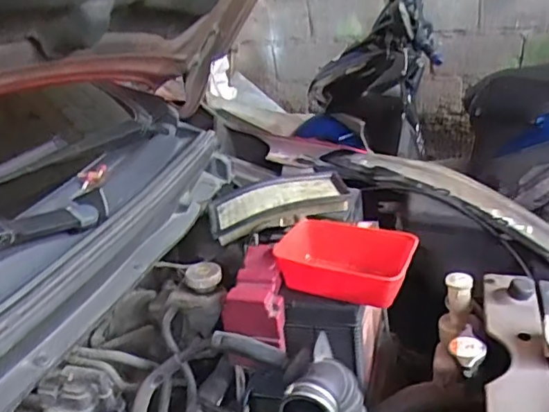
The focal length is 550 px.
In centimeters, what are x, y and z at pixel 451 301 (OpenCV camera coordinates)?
(25.6, 13.8, 79.7)

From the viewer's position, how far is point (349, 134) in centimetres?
232.3

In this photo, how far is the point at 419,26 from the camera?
1.912 meters

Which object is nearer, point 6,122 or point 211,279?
point 211,279

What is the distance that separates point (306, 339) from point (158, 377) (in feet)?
0.639

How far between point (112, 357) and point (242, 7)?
65.3cm

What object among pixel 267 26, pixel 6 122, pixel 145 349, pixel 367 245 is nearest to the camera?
pixel 367 245

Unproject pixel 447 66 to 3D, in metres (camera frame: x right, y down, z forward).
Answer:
(0.781, -0.627, 2.485)

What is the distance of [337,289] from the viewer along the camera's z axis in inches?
26.81

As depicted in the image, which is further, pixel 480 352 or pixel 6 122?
pixel 6 122

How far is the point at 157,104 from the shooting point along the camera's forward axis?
1095 millimetres

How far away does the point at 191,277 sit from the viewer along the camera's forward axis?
841mm

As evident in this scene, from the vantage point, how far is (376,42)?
2.003 meters

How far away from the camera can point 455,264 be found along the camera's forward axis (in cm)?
96.2

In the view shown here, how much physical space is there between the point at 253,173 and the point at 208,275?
1.166 feet

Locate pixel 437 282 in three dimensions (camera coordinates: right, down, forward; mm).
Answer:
(299, 140, 1010)

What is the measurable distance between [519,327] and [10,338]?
60.0cm

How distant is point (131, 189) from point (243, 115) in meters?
1.761

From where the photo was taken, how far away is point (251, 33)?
111.33 inches

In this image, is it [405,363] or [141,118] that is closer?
[405,363]

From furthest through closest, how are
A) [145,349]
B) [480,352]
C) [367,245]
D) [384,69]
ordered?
1. [384,69]
2. [145,349]
3. [367,245]
4. [480,352]

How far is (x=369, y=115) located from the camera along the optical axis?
2180 mm

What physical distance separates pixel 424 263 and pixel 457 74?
196.0 centimetres
